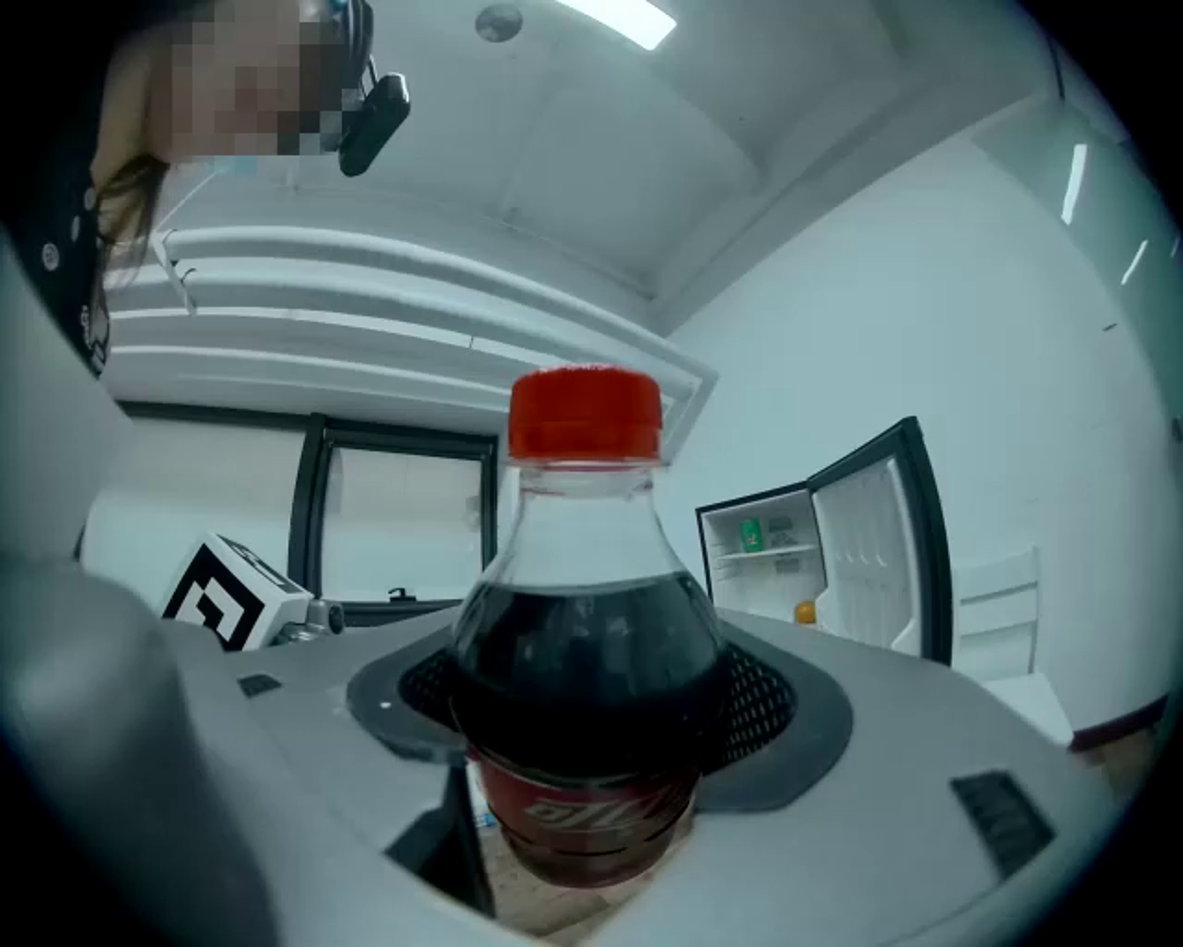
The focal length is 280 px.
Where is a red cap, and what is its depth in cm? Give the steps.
Pixel: (583, 411)
Endpoints: (585, 365), (585, 461)
Span in the image = 461 - 365 = 96 px
True span ≈ 2.4 cm
Distance = focal length × true span / span in the image = 280 × 2.4 / 96 = 7.0 cm
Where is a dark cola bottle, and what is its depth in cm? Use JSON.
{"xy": [586, 685], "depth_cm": 5.8}
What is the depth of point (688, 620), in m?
0.07
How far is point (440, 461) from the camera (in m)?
1.35
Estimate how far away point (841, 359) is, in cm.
90.5
